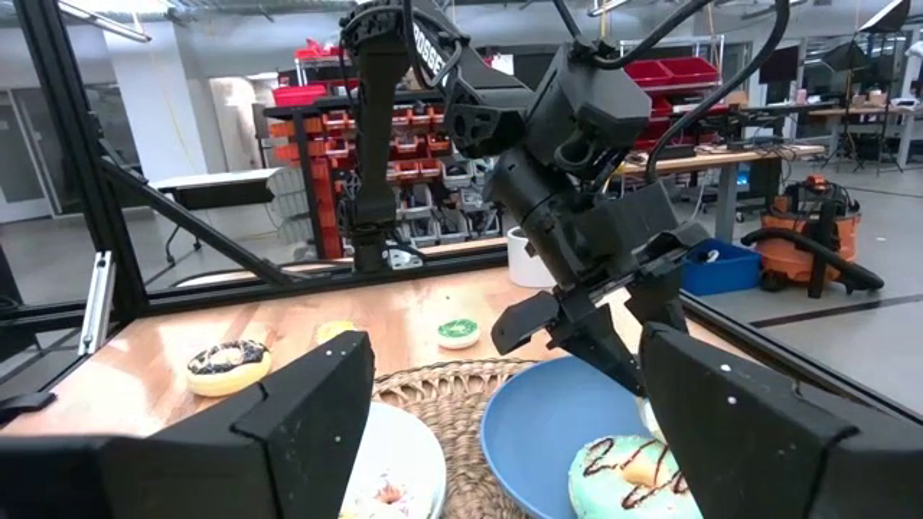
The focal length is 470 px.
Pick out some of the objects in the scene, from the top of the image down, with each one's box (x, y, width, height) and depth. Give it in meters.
1. red storage bin: [659, 56, 61, 30], 3.528 m
2. red storage bin: [273, 84, 53, 23], 2.552 m
3. orange vacuum cleaner: [741, 176, 143, 122], 2.546 m
4. yellow donut: [186, 340, 85, 56], 0.460 m
5. blue plate: [480, 356, 170, 163], 0.350 m
6. woven placemat: [372, 359, 163, 160], 0.419 m
7. white plate: [346, 402, 101, 117], 0.342 m
8. green frosted donut: [568, 435, 134, 84], 0.262 m

